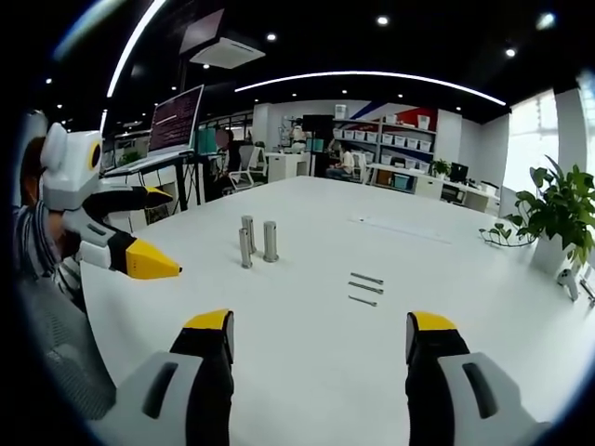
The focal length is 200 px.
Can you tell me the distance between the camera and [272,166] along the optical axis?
3.471 meters

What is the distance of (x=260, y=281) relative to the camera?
26.6cm

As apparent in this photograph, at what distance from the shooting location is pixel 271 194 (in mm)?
714

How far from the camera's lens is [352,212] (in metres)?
0.584

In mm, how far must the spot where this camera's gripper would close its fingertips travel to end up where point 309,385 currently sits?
77

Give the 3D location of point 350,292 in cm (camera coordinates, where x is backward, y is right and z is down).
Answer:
(-25.6, 5.6, 8.9)

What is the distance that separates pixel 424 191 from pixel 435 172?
2.154 ft

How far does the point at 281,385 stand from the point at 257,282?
155mm

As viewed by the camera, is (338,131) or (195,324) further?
(338,131)

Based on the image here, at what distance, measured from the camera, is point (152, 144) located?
0.582 m

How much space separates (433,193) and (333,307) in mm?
2710

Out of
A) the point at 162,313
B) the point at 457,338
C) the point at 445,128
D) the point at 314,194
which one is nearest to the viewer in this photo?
the point at 457,338

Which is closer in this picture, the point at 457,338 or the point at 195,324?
the point at 457,338

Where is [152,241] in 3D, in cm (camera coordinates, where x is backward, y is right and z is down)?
(-33.0, -34.2, 3.0)

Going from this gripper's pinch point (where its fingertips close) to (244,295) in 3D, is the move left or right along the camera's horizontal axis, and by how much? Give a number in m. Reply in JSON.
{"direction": "left", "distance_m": 0.089}

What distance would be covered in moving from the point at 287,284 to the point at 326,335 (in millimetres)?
98

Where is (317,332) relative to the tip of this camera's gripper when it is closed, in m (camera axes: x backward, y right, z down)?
(-0.066, 0.005, 0.052)

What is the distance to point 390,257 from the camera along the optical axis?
1.128ft

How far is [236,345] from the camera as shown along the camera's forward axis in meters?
0.164

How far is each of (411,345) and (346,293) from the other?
15.0 cm

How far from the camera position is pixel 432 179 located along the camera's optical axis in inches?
90.20

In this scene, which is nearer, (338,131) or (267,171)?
(267,171)

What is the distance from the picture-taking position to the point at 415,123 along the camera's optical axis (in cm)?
410.4

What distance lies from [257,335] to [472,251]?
20.52 inches

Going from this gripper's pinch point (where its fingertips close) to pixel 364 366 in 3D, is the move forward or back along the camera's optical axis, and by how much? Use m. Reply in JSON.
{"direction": "forward", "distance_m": 0.024}

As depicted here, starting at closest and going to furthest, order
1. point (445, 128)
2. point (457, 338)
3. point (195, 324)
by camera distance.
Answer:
point (457, 338) < point (195, 324) < point (445, 128)

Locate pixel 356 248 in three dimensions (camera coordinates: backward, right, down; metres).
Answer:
(-0.375, 0.092, 0.041)
